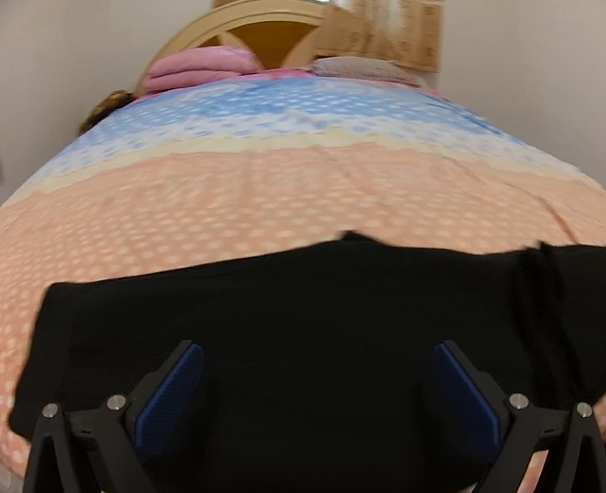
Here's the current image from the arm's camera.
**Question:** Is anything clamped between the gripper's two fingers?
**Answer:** No, the fingers are wide apart and nothing is clamped between them.

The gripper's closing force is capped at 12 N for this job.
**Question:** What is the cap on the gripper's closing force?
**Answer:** 12 N

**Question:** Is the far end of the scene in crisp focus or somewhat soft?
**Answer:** The far end of the scene looks somewhat soft rather than crisp.

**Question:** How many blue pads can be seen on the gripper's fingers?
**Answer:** Two

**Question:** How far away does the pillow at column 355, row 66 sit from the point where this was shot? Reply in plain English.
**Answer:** Close to 1311 mm.

